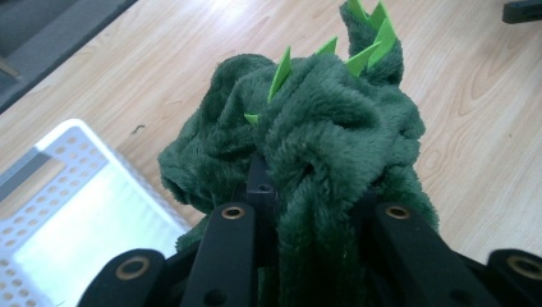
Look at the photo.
Please determine how far apart the surface at (33, 271) and the surface at (139, 21) are. (Unit: cm)
34.6
Depth of the surface at (113, 115) from the viewer in cm?
35.6
The surface at (139, 21) or the surface at (491, 21), farther from camera?
surface at (139, 21)
In this picture, how far from the camera is the surface at (433, 284) in cm?
5.0
ok so the surface at (367, 218) and the surface at (99, 214), which one is further away from the camera in this shot
surface at (99, 214)
Say how far the surface at (433, 284) is from the surface at (367, 218). (Unit: cm)
2.8
is the camera less than 60cm away from the surface at (33, 271)
Write 1 for yes and 0 for no.
1
The surface at (491, 21) to the surface at (99, 214), how far in cm?
53.1
